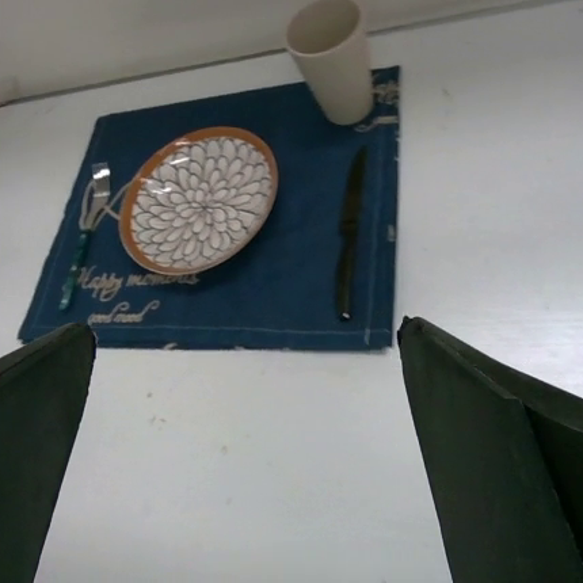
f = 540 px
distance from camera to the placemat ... 22.6 in
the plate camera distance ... 26.1 in
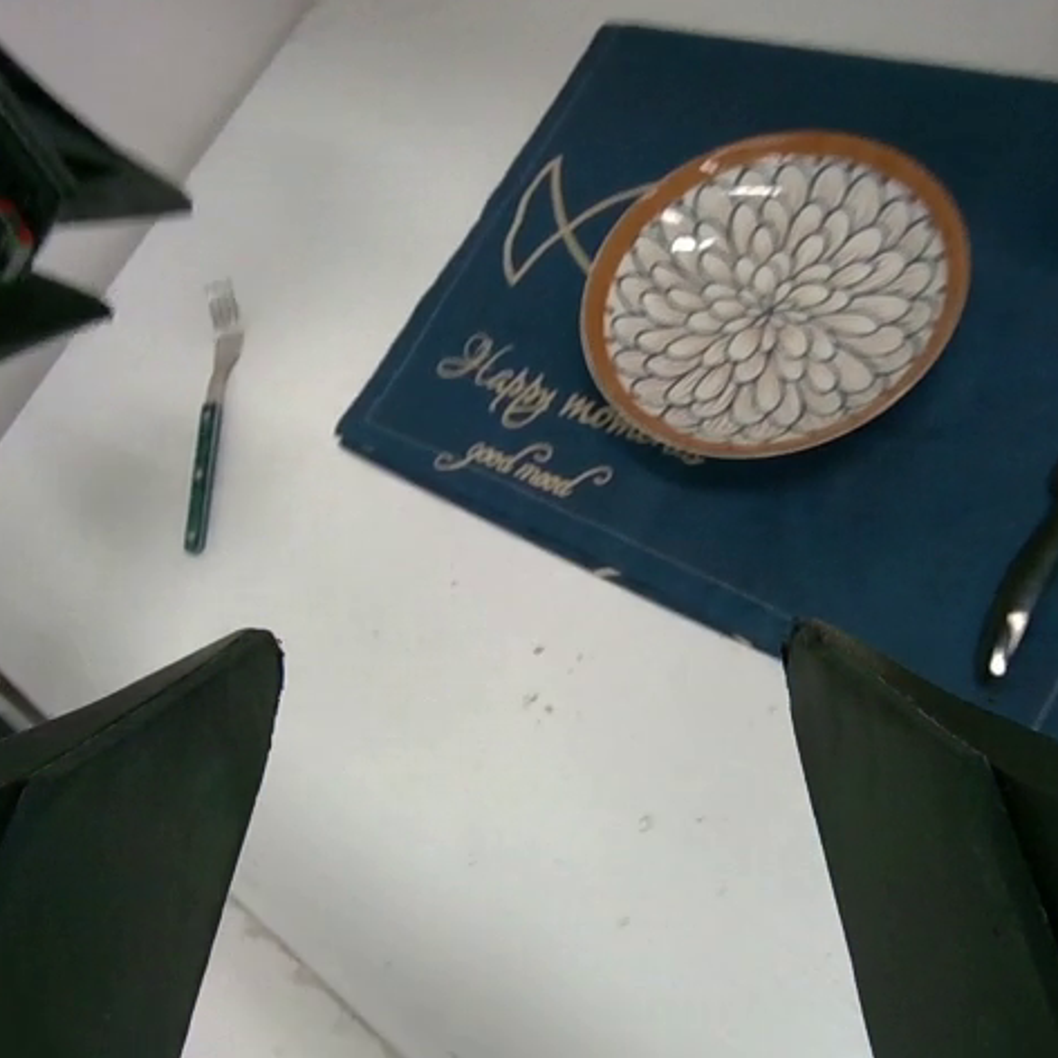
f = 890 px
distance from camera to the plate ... 19.8 in
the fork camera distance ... 26.7 in
